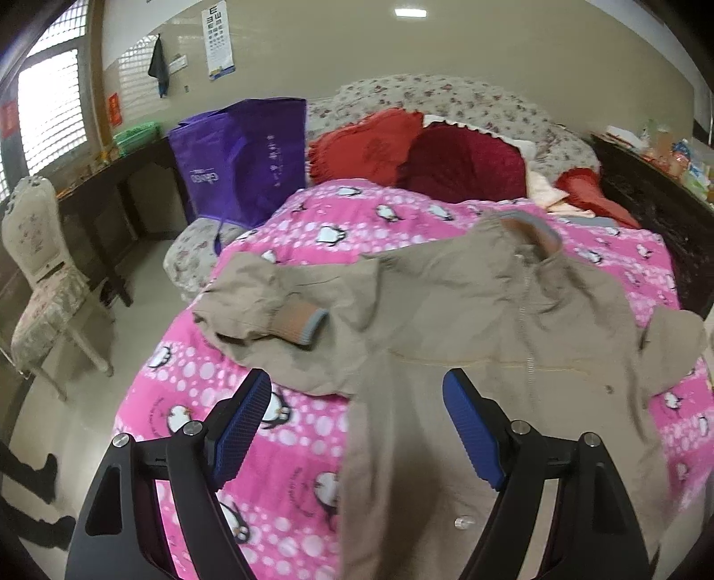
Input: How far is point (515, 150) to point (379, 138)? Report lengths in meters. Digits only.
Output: 0.448
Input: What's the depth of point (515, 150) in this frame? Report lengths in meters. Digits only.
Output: 0.679
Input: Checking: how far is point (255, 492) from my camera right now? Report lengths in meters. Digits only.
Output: 0.201
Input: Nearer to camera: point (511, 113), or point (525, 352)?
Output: point (525, 352)
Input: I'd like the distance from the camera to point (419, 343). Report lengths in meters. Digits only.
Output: 0.307
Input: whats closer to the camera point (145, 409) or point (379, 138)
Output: point (145, 409)
